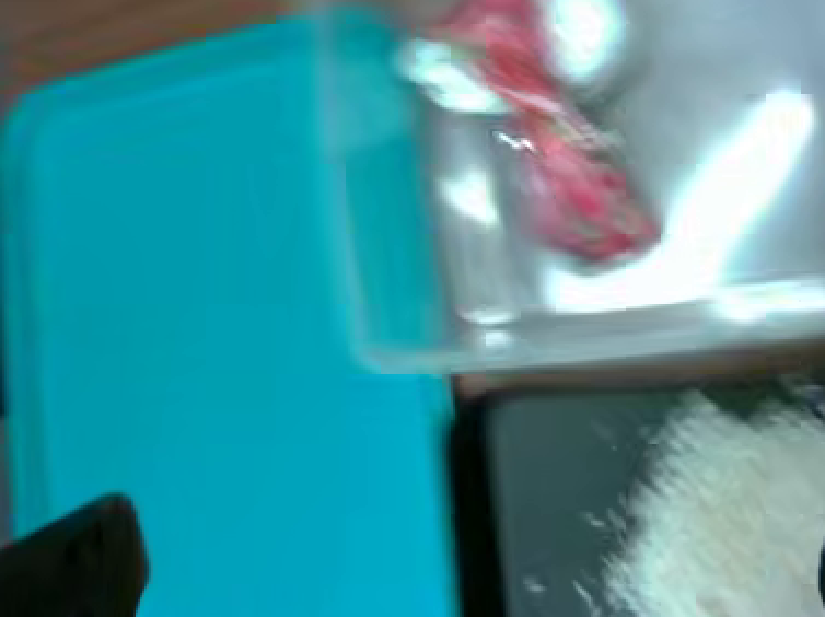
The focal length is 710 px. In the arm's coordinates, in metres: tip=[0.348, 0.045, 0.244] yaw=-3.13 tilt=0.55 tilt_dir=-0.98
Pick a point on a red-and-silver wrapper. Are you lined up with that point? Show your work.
Red-and-silver wrapper: at (552, 169)
Going straight down, the gripper lands at: (651, 362)
Error right in the image ≈ -0.035 m
Error up in the image ≈ 0.083 m
Image right, in the arm's axes = (cos(yaw), sin(yaw)) = (cos(-3.13), sin(-3.13)) = (-1.000, -0.012)
Image up, in the arm's axes = (-sin(yaw), cos(yaw)) = (0.012, -1.000)
Move = error right × image right + error up × image up = -0.035 × (-1.000, -0.012) + 0.083 × (0.012, -1.000) = (0.036, -0.083) m
New position = tip + move = (0.348, 0.045) + (0.036, -0.083) = (0.384, -0.038) m
Length of the move = √(0.036² + (-0.083)²) = 0.090 m
Lined up (within 0.02 m)? 0.090 ≥ 0.02, so no
